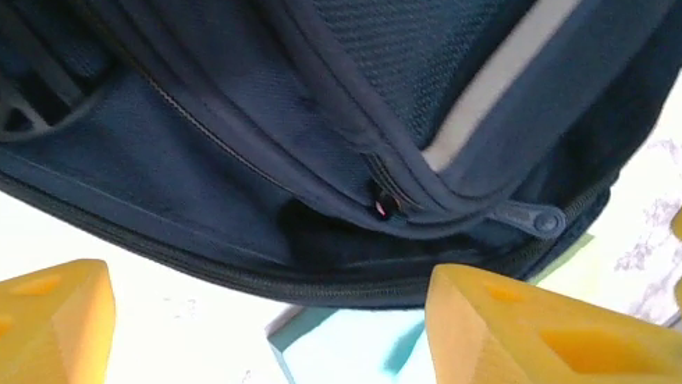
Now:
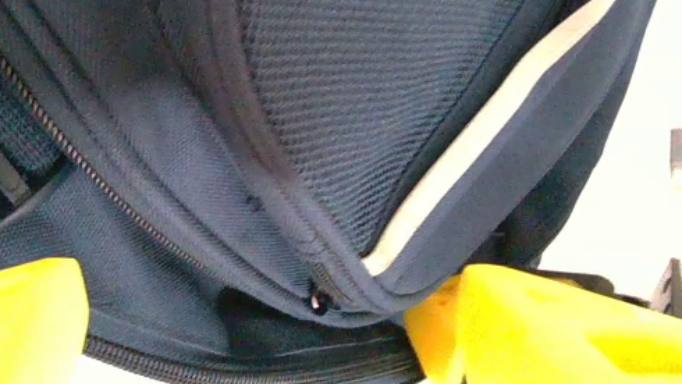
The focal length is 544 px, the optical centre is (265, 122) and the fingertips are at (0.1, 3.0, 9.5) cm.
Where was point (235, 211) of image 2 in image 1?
[289, 112]
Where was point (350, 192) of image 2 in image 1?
[403, 79]
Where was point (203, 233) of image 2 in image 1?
[257, 132]
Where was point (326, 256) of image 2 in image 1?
[383, 147]
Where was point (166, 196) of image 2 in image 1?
[217, 94]
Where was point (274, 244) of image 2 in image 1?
[331, 144]
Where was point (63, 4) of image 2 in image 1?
out of view
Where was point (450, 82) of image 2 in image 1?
out of view
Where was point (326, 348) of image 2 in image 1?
[393, 261]
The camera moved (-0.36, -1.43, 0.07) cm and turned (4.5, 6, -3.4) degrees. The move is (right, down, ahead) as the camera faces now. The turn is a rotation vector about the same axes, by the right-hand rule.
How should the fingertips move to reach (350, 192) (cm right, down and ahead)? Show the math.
Same point in image 1: (403, 79)
Lens distortion: small
Without the rotation = (403, 79) rotated by (-4.5, -6, 3.4) degrees = (344, 129)
Disparity in y = 129 - 192 = -63 px
Pixels from centre = 129 - 122 = 7 px
Depth = (focal length * move down - pixels from centre * move ahead) / disparity = (544 * (-1.43) - 7 * 0.07) / (-63) = (-777.92 - 0.49) / (-63) = -778.41 / (-63) = 12.4 cm
Right of the camera = (x - centre x) * depth / focal length = (350 - 265) * 12.4 / 544 = 1.9 cm
Down from the camera = (y - centre y) * depth / focal length = (192 - 122) * 12.4 / 544 = 1.6 cm
From the fingertips = (right, down, depth) - fingertips = (1.9, 1.6, 12.4) - (0.1, 3.0, 9.5) = (1.8, -1.4, 2.9) cm
Between the fingers? no
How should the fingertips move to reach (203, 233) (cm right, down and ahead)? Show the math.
Same point in image 1: (257, 132)
Lens distortion: small
Without the rotation = (257, 132) rotated by (-4.5, -6, 3.4) degrees = (198, 173)
Disparity in y = 173 - 233 = -60 px
Pixels from centre = 173 - 122 = 51 px
Depth = (focal length * move down - pixels from centre * move ahead) / disparity = (544 * (-1.43) - 51 * 0.07) / (-60) = (-777.92 - 3.57) / (-60) = -781.49 / (-60) = 13.0 cm
Right of the camera = (x - centre x) * depth / focal length = (203 - 265) * 13.0 / 544 = -1.5 cm
Down from the camera = (y - centre y) * depth / focal length = (233 - 122) * 13.0 / 544 = 2.7 cm
From the fingertips = (right, down, depth) - fingertips = (-1.5, 2.7, 13.0) - (0.1, 3.0, 9.5) = (-1.6, -0.3, 3.5) cm
Between the fingers? no
